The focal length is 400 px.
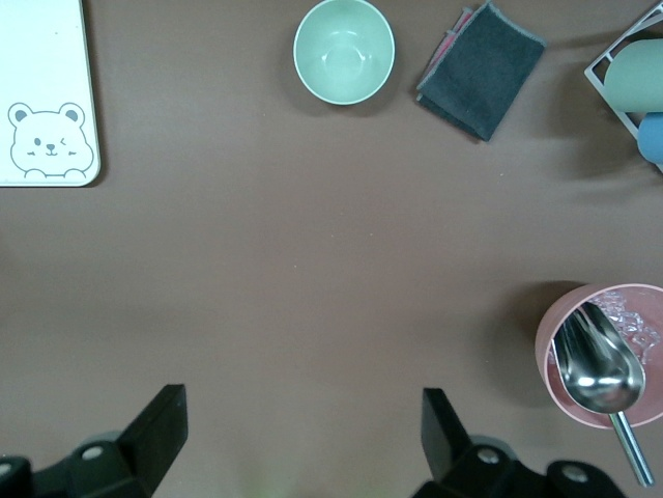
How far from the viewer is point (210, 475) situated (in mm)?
651

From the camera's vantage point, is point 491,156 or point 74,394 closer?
point 491,156

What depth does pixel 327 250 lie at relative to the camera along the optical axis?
57.6 cm

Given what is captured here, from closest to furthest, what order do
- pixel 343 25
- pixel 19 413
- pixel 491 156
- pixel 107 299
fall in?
pixel 343 25
pixel 491 156
pixel 107 299
pixel 19 413

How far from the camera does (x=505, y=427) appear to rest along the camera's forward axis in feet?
2.050

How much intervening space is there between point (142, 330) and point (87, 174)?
9.39 inches

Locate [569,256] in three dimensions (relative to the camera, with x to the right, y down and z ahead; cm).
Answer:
(33.7, 0.9, 57.1)

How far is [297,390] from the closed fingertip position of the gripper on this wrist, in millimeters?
483

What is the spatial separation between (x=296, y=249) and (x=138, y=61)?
0.329 meters

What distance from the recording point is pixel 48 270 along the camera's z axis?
1.933ft

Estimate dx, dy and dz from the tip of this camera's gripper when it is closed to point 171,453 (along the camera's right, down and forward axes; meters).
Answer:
(-0.045, 0.010, -0.027)

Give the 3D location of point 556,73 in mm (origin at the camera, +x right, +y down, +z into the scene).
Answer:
(294, -234, 525)

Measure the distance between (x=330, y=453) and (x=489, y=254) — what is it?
0.398 metres

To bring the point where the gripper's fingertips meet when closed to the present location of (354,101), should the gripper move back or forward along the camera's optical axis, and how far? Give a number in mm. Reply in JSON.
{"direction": "forward", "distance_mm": 338}

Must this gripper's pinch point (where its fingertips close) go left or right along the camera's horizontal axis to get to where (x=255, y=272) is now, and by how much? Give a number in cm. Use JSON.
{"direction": "left", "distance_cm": 10.4}

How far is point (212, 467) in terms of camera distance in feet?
2.125

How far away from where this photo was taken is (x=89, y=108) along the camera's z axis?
0.540m

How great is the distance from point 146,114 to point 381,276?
396 mm

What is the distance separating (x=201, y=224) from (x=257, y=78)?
0.215 m

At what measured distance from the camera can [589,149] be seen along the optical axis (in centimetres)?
54.3

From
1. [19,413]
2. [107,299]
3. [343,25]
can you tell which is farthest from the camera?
[19,413]

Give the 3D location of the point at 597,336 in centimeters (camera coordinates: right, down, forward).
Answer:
(35.0, 11.4, 52.8)

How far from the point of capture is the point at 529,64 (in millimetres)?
513

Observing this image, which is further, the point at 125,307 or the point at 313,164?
the point at 125,307

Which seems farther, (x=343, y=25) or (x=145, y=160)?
(x=145, y=160)

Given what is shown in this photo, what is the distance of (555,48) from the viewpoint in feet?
1.703

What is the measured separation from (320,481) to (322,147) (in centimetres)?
52.7
